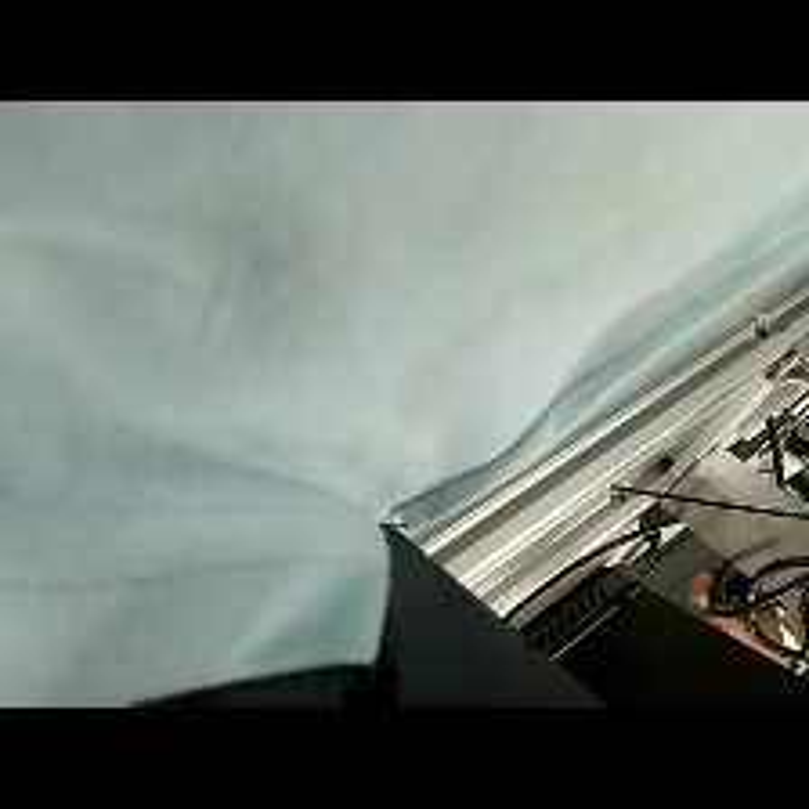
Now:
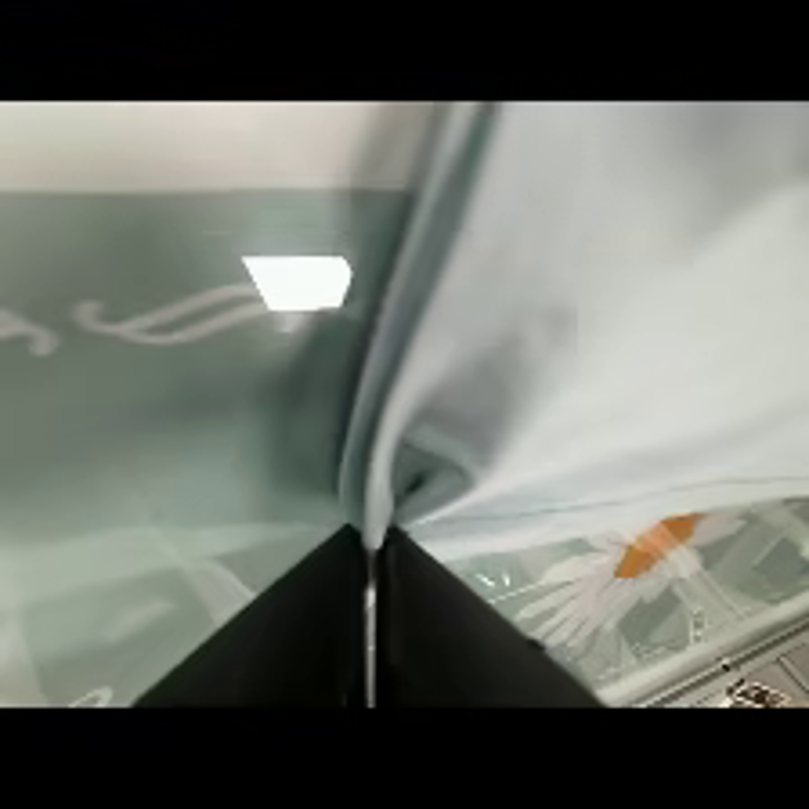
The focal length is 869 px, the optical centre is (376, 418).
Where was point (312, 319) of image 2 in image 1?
out of view
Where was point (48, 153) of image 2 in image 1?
out of view
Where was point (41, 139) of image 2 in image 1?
out of view
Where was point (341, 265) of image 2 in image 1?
out of view
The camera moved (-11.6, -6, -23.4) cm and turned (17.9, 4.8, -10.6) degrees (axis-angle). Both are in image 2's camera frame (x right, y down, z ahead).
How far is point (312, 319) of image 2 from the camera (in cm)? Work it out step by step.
Match in image 1: out of view, so can't triangulate
Estimated depth ≈ 12.7 cm
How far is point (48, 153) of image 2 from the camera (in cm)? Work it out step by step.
Match in image 1: out of view, so can't triangulate
Estimated depth ≈ 9.0 cm
